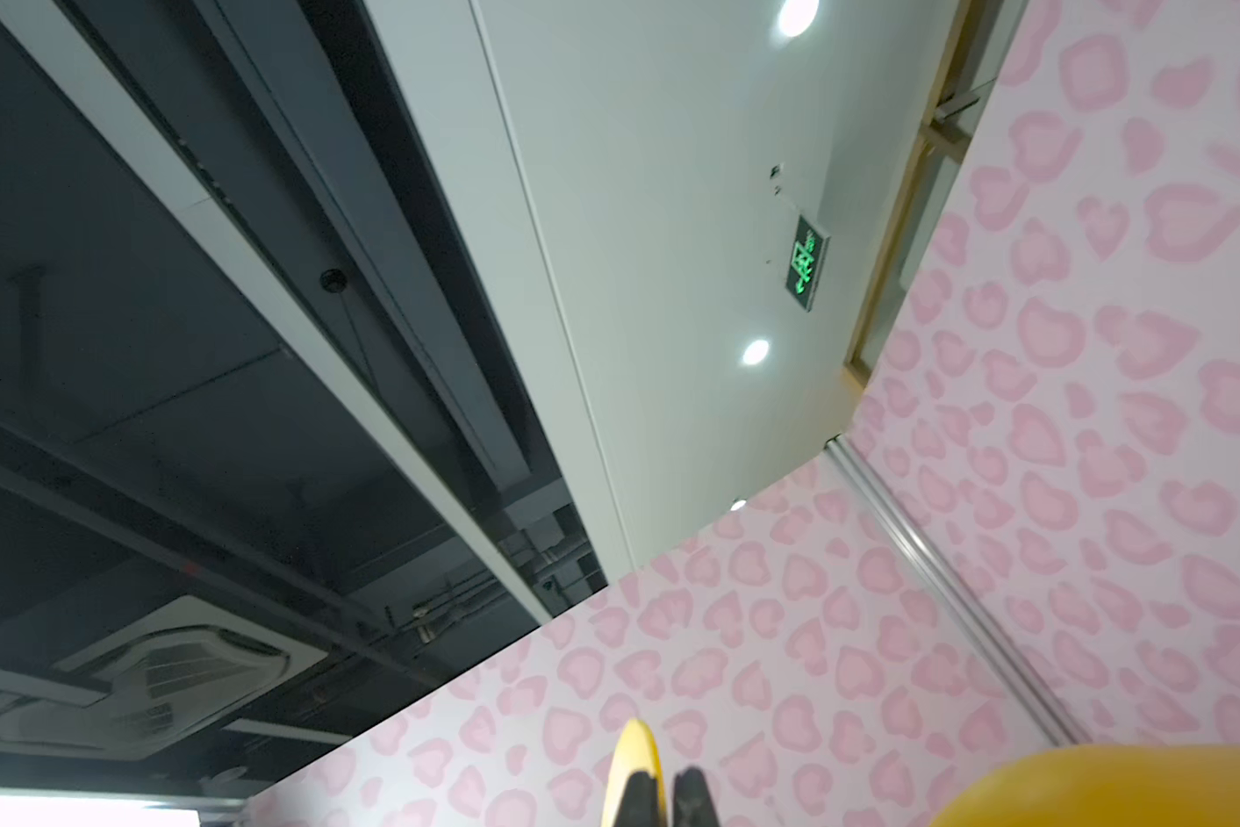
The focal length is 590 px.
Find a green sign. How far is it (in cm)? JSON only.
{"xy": [807, 241], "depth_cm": 206.9}
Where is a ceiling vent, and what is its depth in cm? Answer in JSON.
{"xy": [187, 662], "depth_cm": 240.4}
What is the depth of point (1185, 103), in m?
0.42
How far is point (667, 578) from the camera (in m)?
0.95
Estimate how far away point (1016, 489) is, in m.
0.71
